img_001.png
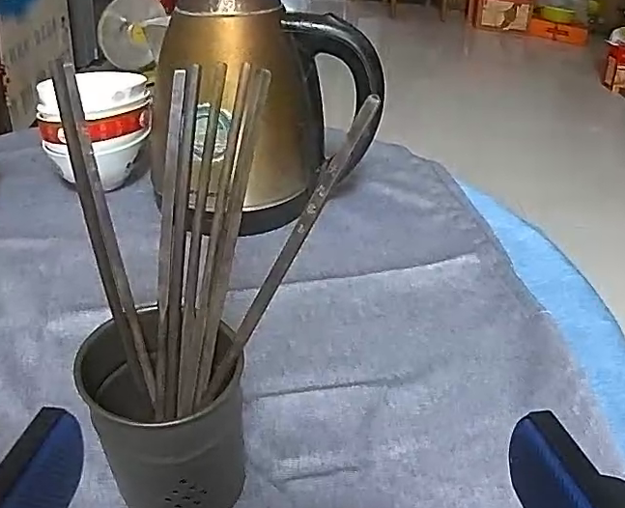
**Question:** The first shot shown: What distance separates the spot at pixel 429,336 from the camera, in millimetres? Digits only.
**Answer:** 431

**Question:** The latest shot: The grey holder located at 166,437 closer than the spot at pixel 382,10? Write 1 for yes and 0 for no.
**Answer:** 1

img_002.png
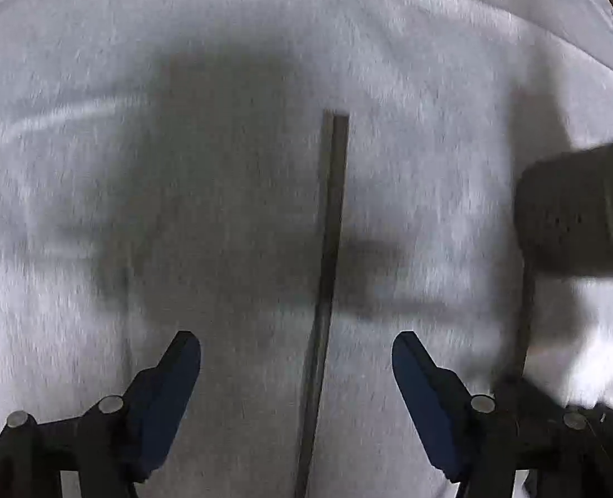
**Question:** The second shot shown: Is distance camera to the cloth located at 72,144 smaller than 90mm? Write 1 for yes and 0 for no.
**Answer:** 0

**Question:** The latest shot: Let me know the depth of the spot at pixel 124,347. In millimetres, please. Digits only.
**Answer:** 124

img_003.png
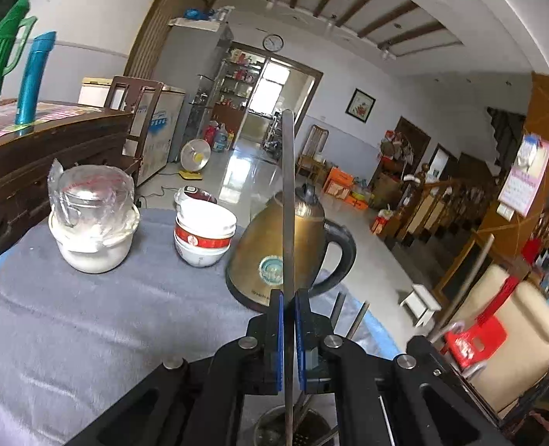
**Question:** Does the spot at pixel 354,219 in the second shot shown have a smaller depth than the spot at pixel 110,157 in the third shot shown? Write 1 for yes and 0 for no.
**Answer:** 1

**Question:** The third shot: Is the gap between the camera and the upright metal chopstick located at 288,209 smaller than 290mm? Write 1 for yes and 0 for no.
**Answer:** 1

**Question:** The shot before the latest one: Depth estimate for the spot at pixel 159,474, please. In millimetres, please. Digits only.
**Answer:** 125

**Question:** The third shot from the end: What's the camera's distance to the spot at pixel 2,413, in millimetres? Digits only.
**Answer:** 347

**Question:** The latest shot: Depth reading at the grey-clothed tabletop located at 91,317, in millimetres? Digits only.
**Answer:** 255

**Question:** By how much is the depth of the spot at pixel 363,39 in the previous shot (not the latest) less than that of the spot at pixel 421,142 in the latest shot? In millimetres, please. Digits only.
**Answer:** 4181

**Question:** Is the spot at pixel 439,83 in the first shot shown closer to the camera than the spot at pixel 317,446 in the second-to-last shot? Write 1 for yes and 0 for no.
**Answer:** 0

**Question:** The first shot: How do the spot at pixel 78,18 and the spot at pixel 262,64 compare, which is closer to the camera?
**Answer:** spot at pixel 262,64

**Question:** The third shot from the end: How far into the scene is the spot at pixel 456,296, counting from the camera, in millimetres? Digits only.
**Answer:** 469

